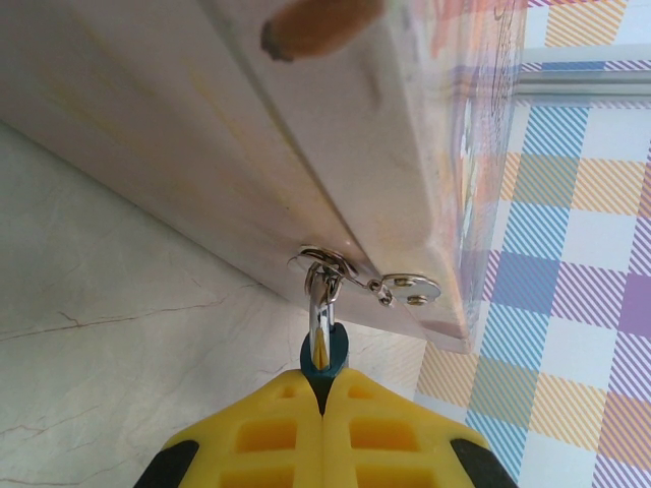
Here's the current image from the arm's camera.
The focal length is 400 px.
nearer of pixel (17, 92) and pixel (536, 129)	Pixel (17, 92)
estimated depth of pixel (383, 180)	6.6 cm
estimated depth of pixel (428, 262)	9.4 cm
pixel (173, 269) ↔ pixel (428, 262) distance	8.9 cm
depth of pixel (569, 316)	60.9 cm
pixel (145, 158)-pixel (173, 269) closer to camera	Pixel (145, 158)
